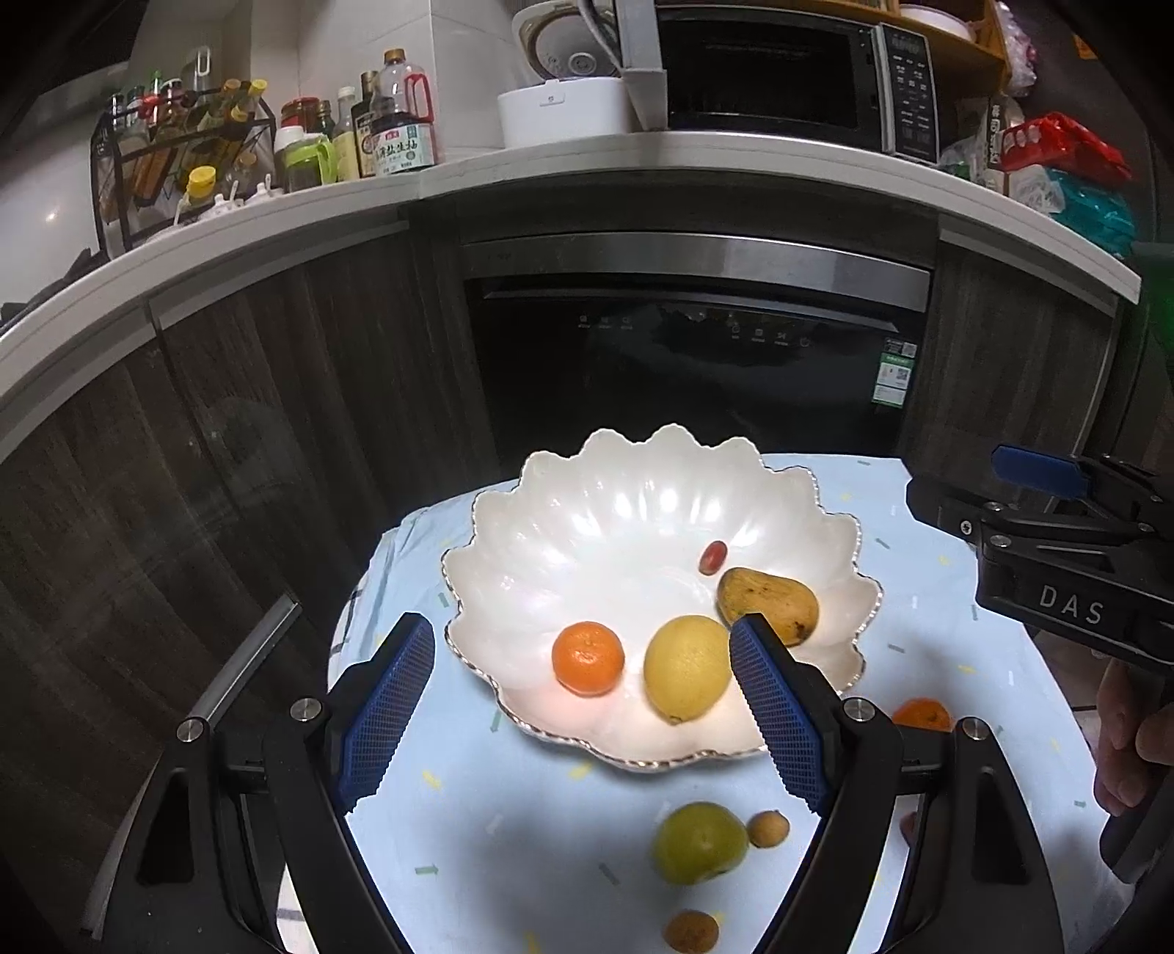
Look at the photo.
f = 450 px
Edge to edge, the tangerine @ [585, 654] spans 4 cm.
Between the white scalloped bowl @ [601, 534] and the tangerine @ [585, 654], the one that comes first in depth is the tangerine.
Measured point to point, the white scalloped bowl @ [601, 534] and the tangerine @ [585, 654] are 13 cm apart.
